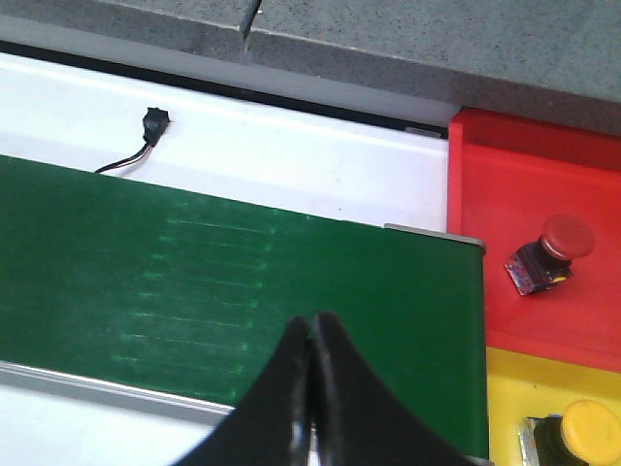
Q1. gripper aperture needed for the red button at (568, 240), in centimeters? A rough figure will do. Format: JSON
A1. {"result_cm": 4}

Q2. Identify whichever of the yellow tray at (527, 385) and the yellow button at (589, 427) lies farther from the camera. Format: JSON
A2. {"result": "yellow tray"}

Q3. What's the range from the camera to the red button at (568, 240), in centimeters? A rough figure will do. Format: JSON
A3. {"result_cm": 37}

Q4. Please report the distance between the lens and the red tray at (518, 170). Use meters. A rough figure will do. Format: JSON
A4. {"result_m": 0.50}

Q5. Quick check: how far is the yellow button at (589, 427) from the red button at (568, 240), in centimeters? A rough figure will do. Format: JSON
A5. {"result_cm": 14}

